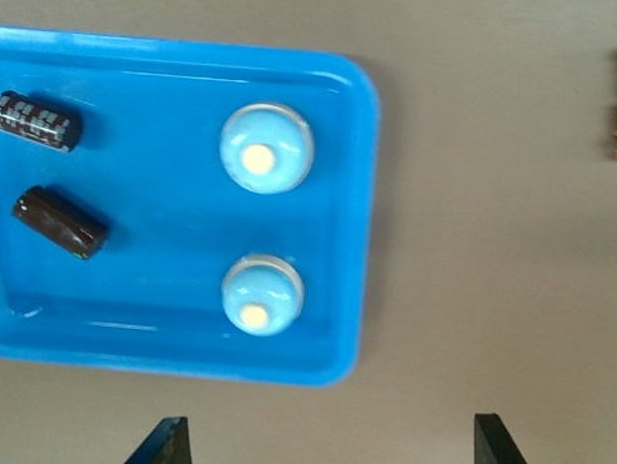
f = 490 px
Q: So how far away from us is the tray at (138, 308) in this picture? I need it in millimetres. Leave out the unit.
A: 422
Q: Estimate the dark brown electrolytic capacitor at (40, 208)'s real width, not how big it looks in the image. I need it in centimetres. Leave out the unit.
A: 3.1
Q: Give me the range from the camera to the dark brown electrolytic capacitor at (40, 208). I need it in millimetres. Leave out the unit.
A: 360
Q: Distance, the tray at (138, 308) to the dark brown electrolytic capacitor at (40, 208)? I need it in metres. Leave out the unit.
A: 0.113
